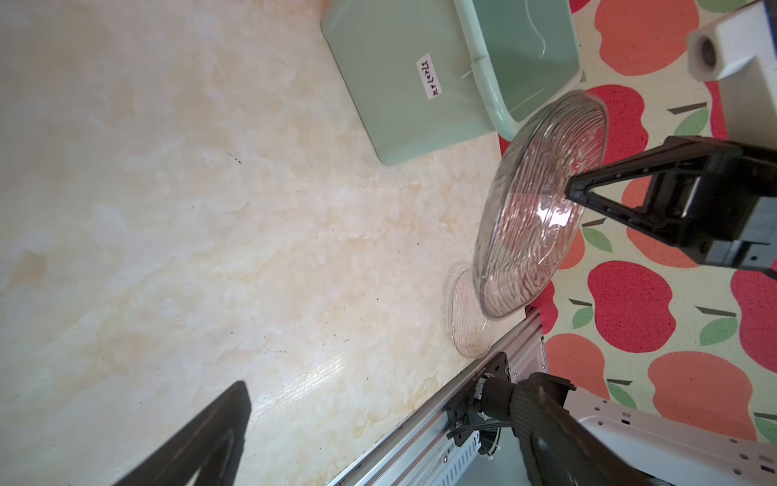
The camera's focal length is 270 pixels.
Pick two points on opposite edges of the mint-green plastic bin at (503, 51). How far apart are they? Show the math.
True size ≈ 33.9 cm
Opposite edges: (345, 82), (576, 82)
Size in pixels = 576 - 345 = 231 px
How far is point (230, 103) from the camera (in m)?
0.278
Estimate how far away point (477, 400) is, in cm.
48.0
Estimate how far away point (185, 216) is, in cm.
24.6
